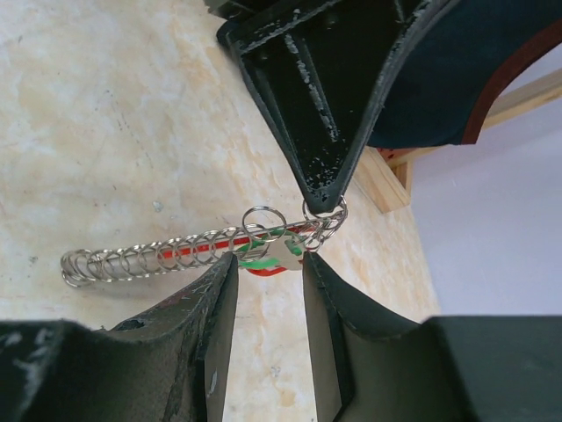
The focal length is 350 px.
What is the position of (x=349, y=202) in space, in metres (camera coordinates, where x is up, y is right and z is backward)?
(0.016, 0.098, -0.493)

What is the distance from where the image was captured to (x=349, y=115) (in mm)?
142

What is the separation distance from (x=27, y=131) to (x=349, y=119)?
0.201 metres

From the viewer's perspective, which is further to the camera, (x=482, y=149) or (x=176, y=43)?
(x=482, y=149)

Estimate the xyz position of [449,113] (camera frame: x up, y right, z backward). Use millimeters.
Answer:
(110, 185, -375)

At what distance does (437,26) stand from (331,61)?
0.317 m

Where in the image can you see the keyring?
[158,258]

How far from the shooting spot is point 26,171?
0.676ft

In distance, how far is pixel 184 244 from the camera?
0.172 metres

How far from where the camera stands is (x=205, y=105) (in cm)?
33.9

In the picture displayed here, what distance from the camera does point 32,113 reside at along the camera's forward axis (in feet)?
0.718

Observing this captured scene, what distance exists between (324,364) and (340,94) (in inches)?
4.00

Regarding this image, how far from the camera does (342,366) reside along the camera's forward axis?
74mm

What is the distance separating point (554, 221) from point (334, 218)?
0.524 meters

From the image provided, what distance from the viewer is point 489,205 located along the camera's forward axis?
0.587m

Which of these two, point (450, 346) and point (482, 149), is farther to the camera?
point (482, 149)

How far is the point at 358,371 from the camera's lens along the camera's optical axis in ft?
0.205
